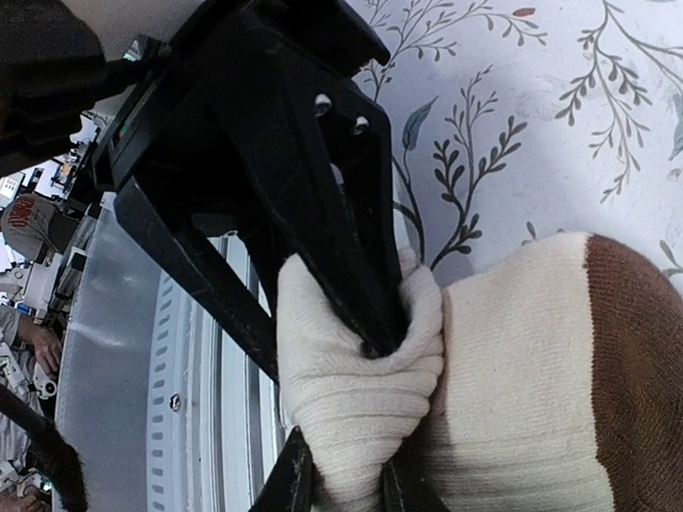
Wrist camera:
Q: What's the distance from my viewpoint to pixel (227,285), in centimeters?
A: About 9.8 centimeters.
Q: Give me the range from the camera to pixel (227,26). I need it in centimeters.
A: It's 7.3 centimeters away.
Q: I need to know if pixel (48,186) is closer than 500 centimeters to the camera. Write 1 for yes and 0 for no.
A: 1
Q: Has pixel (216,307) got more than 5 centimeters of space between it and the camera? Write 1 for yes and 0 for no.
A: 1
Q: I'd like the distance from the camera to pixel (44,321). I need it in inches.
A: Approximately 26.1 inches.
